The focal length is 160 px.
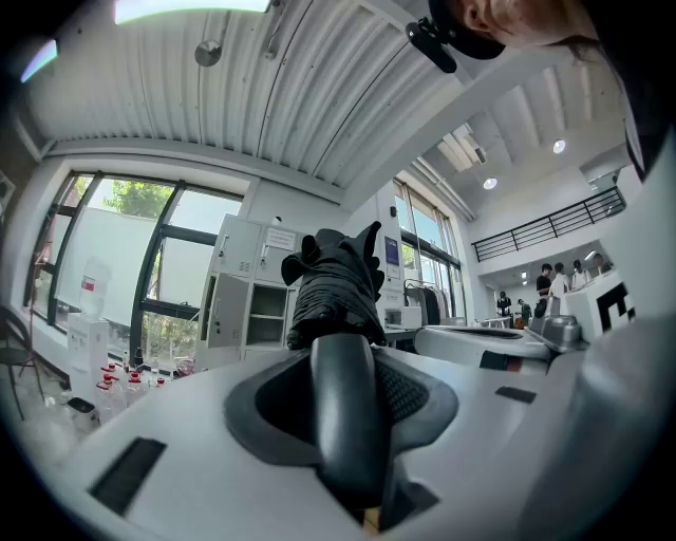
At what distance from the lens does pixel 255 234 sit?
42.65 inches

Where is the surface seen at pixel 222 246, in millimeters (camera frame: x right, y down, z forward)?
(-794, -158, 948)

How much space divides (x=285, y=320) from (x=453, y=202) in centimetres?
643.7

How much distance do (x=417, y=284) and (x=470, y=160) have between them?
14.556 ft

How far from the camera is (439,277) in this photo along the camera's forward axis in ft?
12.158

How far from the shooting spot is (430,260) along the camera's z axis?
3.636m

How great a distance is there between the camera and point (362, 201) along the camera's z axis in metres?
1.964

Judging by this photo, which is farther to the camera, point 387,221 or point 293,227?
point 387,221

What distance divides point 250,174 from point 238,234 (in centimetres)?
107.7

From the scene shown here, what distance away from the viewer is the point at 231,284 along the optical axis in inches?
33.02

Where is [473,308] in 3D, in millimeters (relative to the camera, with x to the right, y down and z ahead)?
(4202, 1191, 4004)

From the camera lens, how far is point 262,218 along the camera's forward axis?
1.563m

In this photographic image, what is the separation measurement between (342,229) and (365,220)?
1.649ft

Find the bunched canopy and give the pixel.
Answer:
(336, 291)

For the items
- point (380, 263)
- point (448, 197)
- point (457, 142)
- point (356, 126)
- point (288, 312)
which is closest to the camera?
point (288, 312)

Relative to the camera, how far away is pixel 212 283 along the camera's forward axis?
894 mm

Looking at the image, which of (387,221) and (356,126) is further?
(387,221)

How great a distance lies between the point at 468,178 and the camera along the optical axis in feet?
13.491
